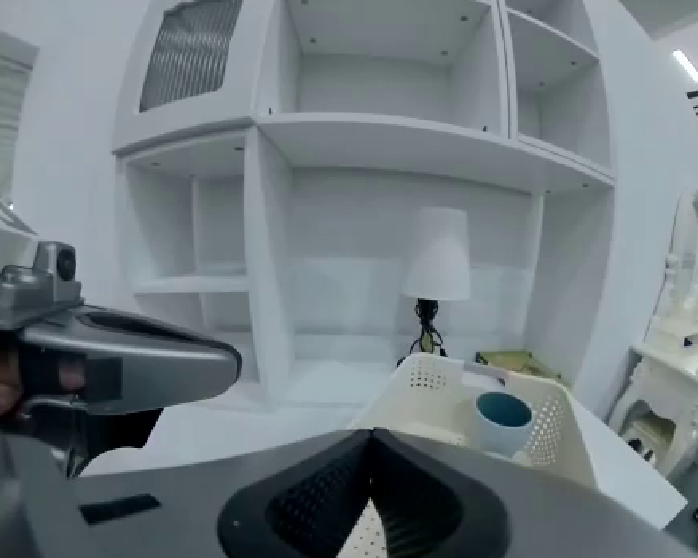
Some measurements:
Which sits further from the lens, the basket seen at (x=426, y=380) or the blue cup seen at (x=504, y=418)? The more distant is the basket.
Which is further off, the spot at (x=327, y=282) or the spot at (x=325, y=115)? The spot at (x=327, y=282) is further.
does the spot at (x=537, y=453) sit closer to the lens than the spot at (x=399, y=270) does yep
